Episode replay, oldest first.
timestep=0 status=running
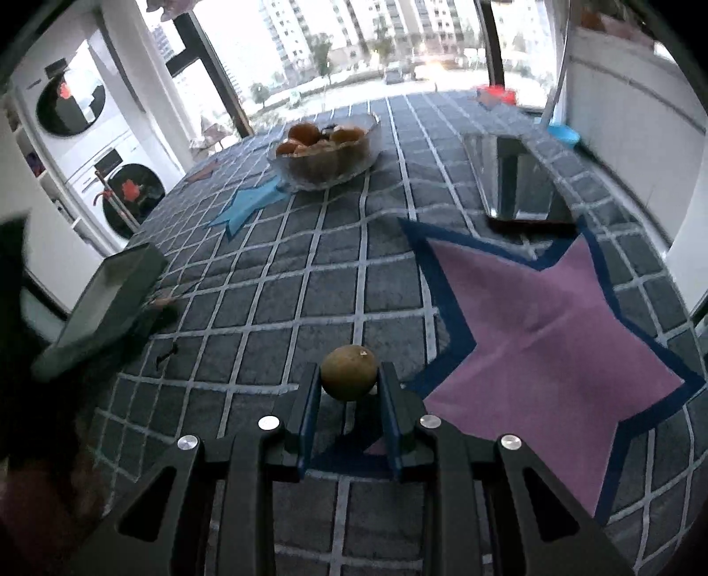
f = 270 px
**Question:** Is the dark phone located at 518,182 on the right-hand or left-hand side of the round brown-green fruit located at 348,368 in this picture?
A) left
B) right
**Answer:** B)

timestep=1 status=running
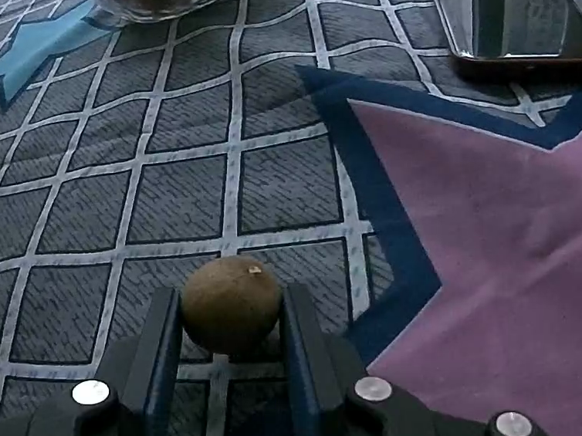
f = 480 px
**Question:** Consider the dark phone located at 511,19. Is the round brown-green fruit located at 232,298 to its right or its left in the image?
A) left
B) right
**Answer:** A)

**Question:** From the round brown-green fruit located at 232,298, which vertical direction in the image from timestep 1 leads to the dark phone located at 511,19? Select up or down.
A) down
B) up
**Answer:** B)

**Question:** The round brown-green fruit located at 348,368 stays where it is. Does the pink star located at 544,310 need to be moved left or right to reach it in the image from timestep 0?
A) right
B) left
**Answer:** B)

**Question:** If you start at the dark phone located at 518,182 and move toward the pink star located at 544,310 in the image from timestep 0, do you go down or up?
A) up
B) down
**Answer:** B)

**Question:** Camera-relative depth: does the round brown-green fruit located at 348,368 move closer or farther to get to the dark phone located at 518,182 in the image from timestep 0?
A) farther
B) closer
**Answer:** A)

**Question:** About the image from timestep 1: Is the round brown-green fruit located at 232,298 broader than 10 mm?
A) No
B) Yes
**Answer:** B)

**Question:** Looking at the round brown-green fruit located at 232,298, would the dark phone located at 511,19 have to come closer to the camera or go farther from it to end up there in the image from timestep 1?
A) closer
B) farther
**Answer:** A)

